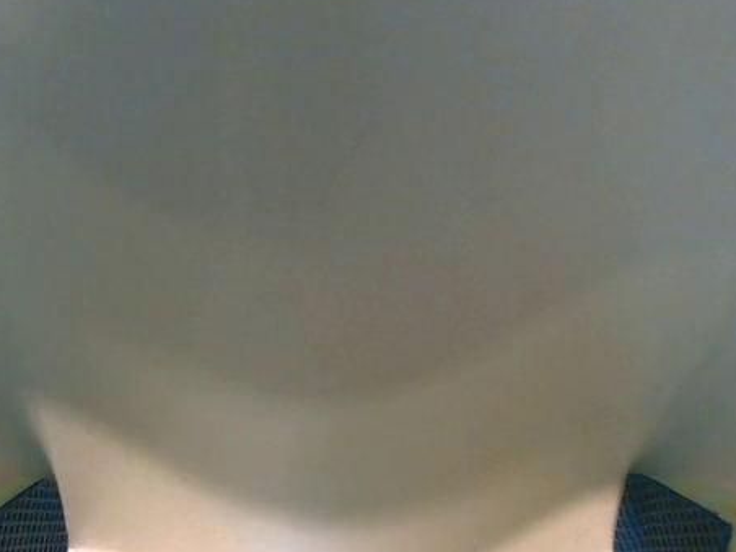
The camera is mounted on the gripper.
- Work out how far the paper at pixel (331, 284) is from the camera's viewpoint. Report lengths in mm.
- The depth is 80 millimeters.
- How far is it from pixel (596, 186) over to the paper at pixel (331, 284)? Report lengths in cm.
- It's about 3.4 centimeters.
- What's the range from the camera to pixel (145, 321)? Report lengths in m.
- About 0.081 meters from the camera.
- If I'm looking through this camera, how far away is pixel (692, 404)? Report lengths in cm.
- 8.8 centimeters, roughly.
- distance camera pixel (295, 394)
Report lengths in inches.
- Around 3.4 inches.
